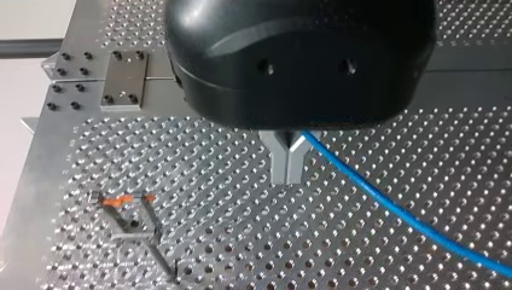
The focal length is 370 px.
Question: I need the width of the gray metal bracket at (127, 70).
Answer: ~0.051 m.

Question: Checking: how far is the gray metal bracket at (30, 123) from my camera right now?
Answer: ~0.472 m.

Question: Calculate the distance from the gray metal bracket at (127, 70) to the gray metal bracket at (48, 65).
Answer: ~0.131 m.

